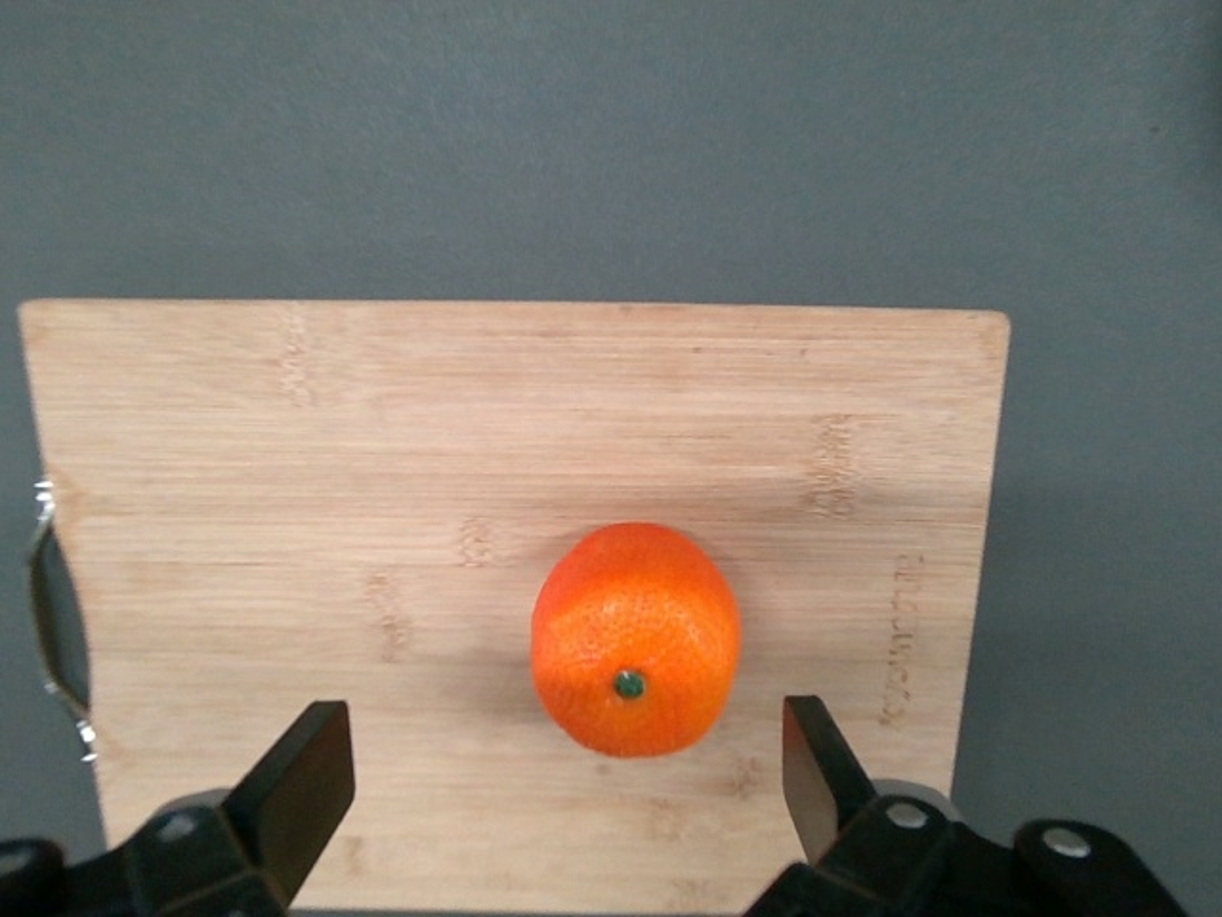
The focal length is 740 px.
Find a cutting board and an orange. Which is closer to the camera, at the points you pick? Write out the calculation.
Cutting board: at (319, 497), depth ≈ 25.9 cm
Orange: at (634, 625), depth ≈ 20.5 cm
Depths: 20.5 < 25.9
Closer: orange
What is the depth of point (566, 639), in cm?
20.9
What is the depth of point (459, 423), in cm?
25.3
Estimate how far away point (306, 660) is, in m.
0.273
